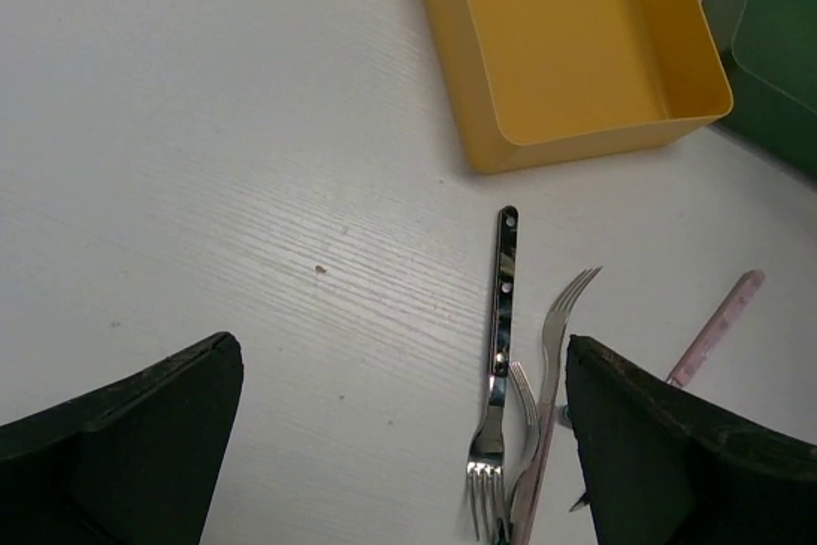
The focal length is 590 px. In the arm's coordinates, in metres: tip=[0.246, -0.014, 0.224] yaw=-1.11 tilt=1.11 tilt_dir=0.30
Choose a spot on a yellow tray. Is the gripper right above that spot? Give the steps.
Yellow tray: at (577, 48)
Spot straight below the gripper: (305, 377)
Gap right in the picture ≈ 0.191 m
Gap up in the picture ≈ 0.247 m
Picture right, in the arm's axes = (cos(yaw), sin(yaw)) = (cos(-1.11), sin(-1.11)) = (0.445, -0.896)
Picture up, in the arm's axes = (-sin(yaw), cos(yaw)) = (0.896, 0.445)
Move = gap right · picture right + gap up · picture up = 0.191 · (0.445, -0.896) + 0.247 · (0.896, 0.445) = (0.306, -0.061) m
New position = tip + move = (0.246, -0.014) + (0.306, -0.061) = (0.552, -0.075) m
Distance to move = √(0.306² + (-0.061)²) = 0.312 m
Lined up (within 0.02 m)? 0.312 ≥ 0.02, so no
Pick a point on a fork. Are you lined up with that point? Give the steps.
Fork: at (554, 327)
Spot straight below the gripper: (305, 377)
Gap right in the picture ≈ 0.165 m
Gap up in the picture ≈ 0.035 m
Picture right, in the arm's axes = (cos(yaw), sin(yaw)) = (cos(-1.11), sin(-1.11)) = (0.445, -0.896)
Picture up, in the arm's axes = (-sin(yaw), cos(yaw)) = (0.896, 0.445)
Move = gap right · picture right + gap up · picture up = 0.165 · (0.445, -0.896) + 0.035 · (0.896, 0.445) = (0.105, -0.132) m
New position = tip + move = (0.246, -0.014) + (0.105, -0.132) = (0.351, -0.146) m
Distance to move = √(0.105² + (-0.132)²) = 0.169 m
Lined up (within 0.02 m)? 0.169 ≥ 0.02, so no
